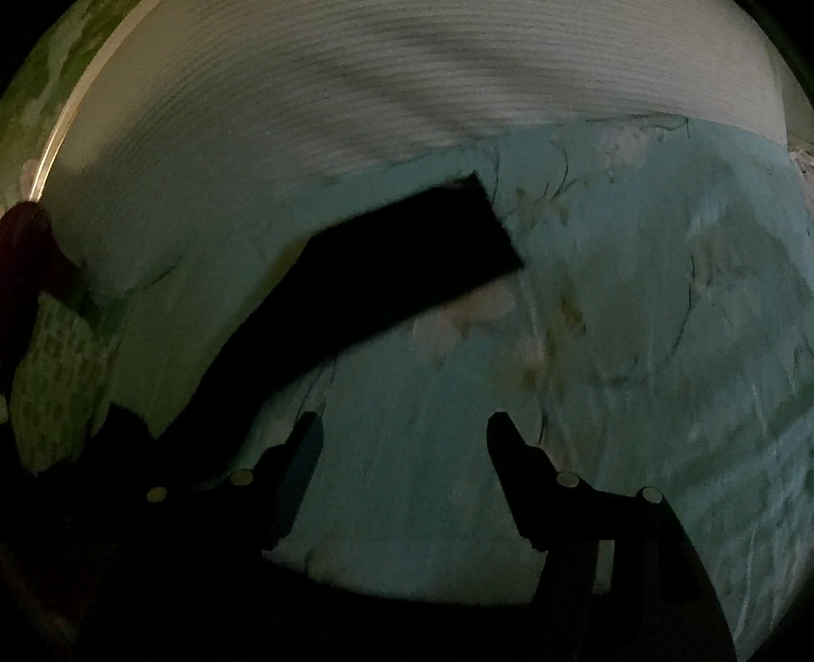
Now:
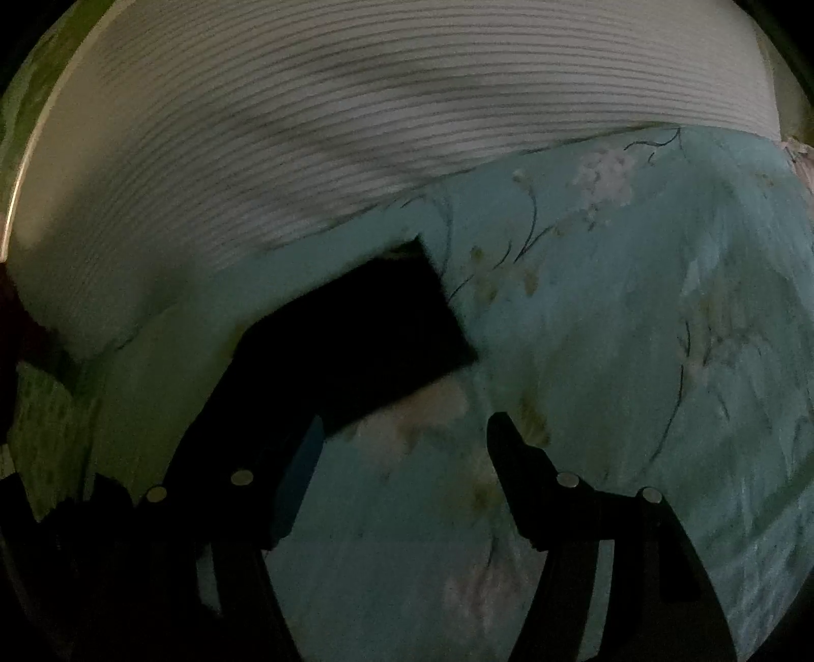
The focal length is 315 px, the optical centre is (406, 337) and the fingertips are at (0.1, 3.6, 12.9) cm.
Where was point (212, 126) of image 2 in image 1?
[294, 70]
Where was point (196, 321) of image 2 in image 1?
[249, 243]
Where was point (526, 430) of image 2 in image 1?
[565, 323]
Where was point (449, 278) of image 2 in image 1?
[497, 207]
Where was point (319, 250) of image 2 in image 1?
[381, 182]
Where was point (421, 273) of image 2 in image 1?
[476, 201]
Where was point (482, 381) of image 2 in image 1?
[526, 283]
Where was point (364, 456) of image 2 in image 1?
[419, 346]
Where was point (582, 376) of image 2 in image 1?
[609, 284]
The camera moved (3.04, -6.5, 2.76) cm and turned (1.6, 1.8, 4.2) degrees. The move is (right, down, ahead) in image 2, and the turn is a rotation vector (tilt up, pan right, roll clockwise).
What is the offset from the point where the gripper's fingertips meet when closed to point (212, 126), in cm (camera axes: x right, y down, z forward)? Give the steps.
In image 1: (294, 70)
Lens distortion: too large to triangulate
Depth by eye ≈ 17.2 cm
Right of the camera ≈ -15.5 cm
Down from the camera ≈ -16.9 cm
From the fingertips = (right, down, depth) − fingertips = (-15.5, -16.9, 17.2) − (0.1, 3.6, 12.9) = (-15.6, -20.5, 4.3) cm
Would the fingertips close on that exact spot? no
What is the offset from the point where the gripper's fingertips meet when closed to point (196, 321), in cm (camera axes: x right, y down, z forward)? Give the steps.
In image 1: (249, 243)
Lens distortion: too large to triangulate
Depth by eye ≈ 25.6 cm
Right of the camera ≈ -20.4 cm
Down from the camera ≈ -1.6 cm
From the fingertips = (right, down, depth) − fingertips = (-20.4, -1.6, 25.6) − (0.1, 3.6, 12.9) = (-20.5, -5.2, 12.7) cm
Would the fingertips close on that exact spot? no
